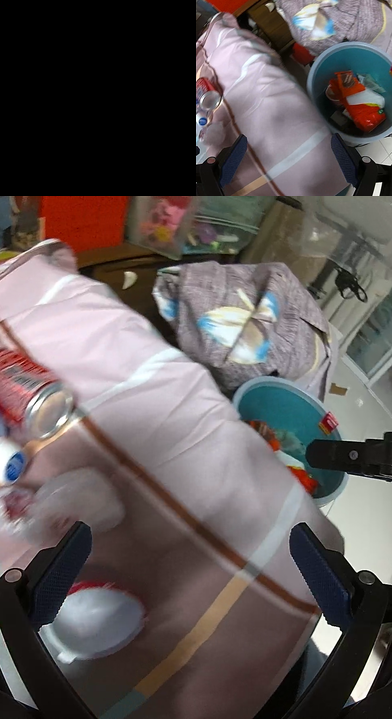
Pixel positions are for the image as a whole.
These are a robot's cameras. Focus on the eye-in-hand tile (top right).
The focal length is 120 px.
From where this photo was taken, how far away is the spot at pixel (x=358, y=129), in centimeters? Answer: Around 27.4 cm.
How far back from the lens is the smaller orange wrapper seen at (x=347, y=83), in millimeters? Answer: That's 297 mm.
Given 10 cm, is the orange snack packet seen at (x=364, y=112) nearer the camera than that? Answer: nope
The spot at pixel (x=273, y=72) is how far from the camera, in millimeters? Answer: About 216 mm from the camera.
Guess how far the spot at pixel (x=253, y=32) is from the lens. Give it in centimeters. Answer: Looks like 52.2 cm.
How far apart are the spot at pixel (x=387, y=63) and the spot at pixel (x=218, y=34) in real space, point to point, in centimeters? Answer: Just about 49.2 cm.
